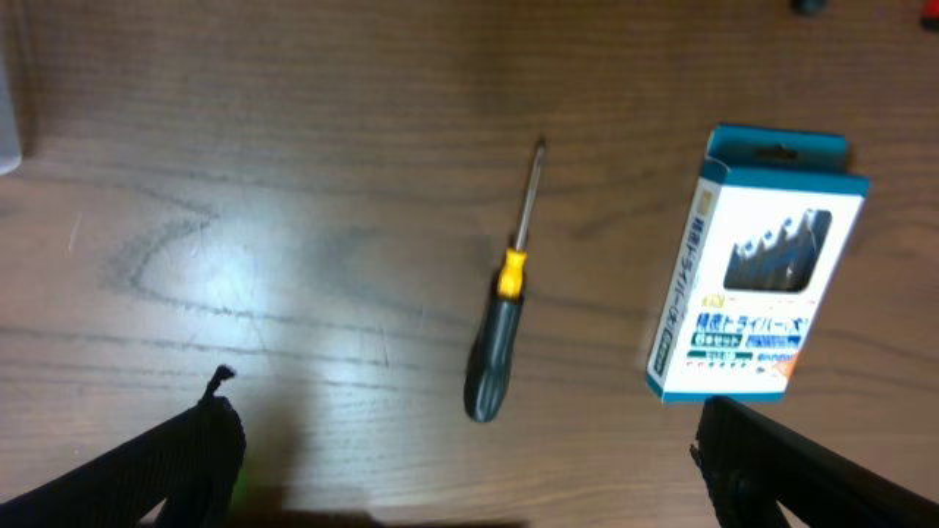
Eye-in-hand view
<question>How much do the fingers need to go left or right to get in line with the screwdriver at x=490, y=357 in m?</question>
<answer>right by 0.012 m</answer>
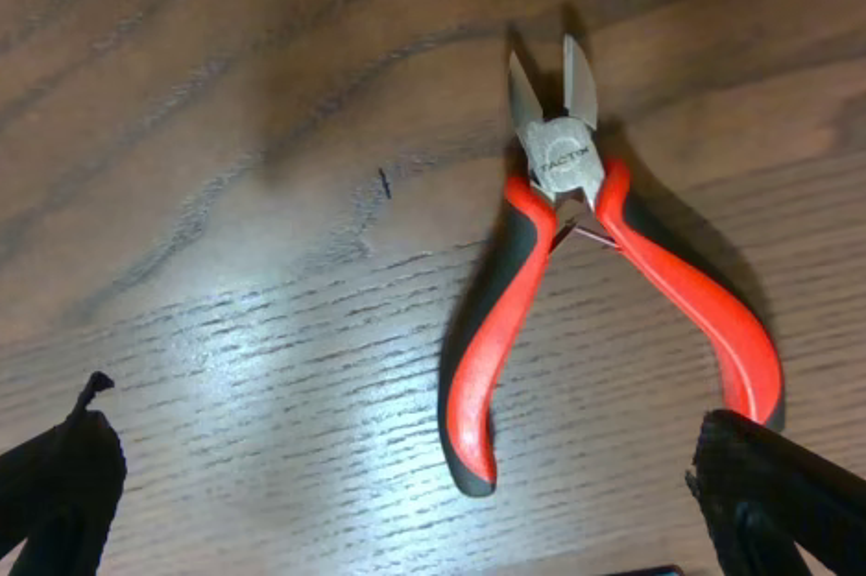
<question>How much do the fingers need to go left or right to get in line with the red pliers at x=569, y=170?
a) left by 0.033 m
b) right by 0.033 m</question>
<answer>b</answer>
